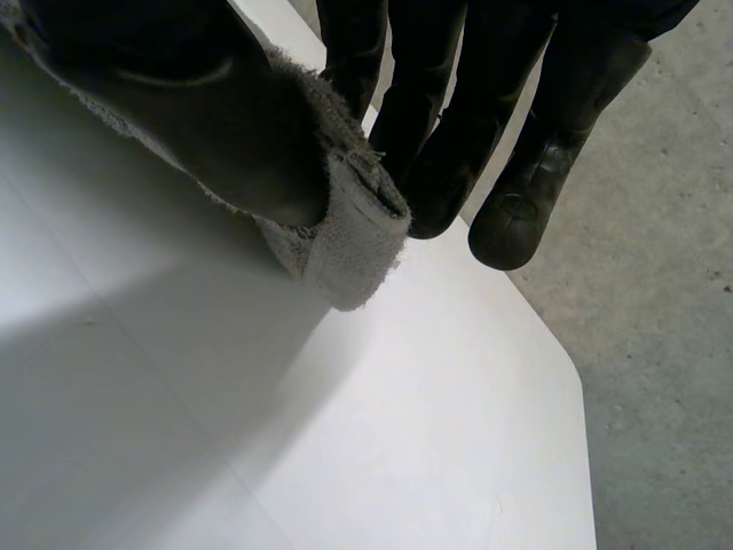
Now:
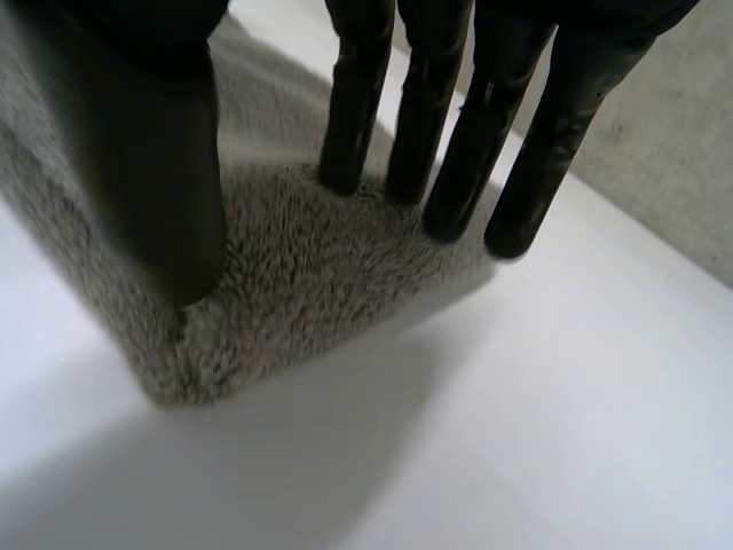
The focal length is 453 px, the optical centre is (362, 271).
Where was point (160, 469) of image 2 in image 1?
out of view
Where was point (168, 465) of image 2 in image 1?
out of view
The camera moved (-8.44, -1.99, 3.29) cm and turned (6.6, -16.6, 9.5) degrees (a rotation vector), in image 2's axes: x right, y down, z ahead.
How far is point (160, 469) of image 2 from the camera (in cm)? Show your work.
Match in image 1: out of view, so can't triangulate
Depth ≈ 15.0 cm
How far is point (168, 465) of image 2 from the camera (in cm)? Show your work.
Match in image 1: out of view, so can't triangulate
Depth ≈ 15.1 cm
